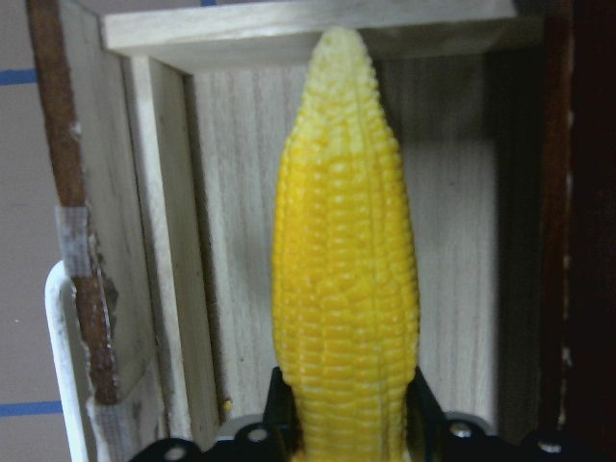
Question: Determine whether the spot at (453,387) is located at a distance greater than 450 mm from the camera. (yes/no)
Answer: No.

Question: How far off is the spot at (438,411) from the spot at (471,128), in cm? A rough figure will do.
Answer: 12 cm.

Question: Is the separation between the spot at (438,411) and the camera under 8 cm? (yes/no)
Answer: No.

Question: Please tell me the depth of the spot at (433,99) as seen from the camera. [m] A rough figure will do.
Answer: 0.19 m.

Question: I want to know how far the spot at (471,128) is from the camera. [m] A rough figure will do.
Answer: 0.19 m.

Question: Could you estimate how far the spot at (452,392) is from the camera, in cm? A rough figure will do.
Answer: 22 cm.

